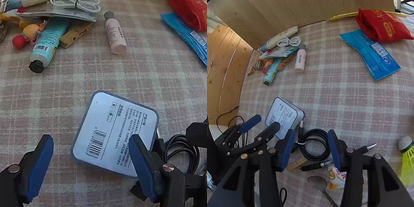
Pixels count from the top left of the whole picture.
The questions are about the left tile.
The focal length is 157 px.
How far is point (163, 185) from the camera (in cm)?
6.4
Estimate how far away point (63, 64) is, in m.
0.18
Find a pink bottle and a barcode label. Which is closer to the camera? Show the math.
Pink bottle: pixel (115, 34), depth ~ 18.1 cm
Barcode label: pixel (96, 143), depth ~ 12.7 cm
Depths: 12.7 < 18.1
Closer to the camera: barcode label
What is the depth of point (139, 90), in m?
0.17
